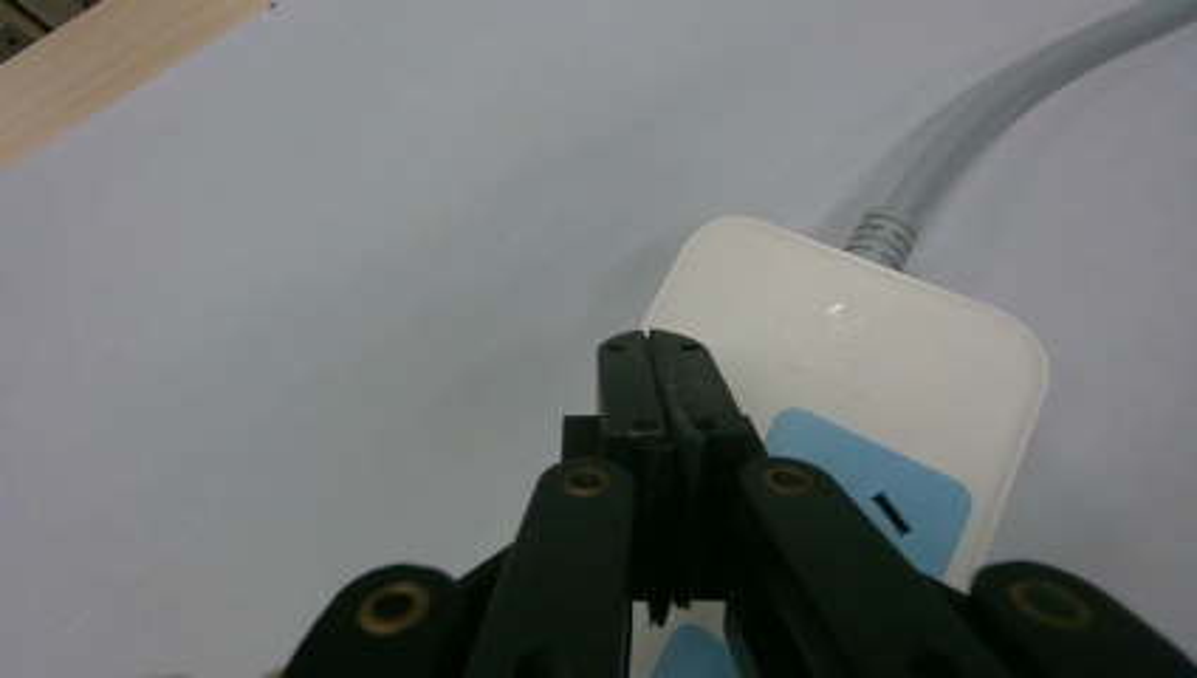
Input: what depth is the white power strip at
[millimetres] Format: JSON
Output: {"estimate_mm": 109}
